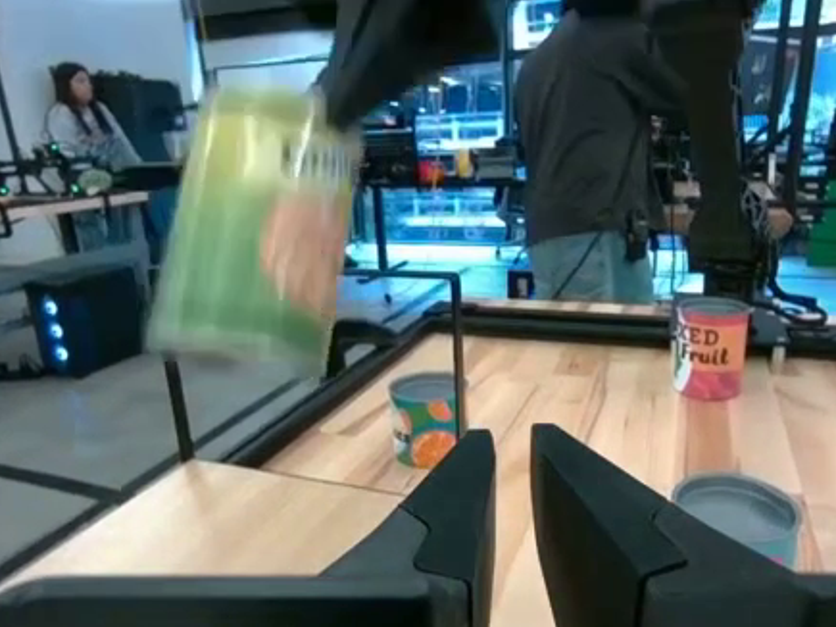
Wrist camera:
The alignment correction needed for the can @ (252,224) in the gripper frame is 7.9cm left and 2.1cm up.
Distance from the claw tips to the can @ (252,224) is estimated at 14.5cm.
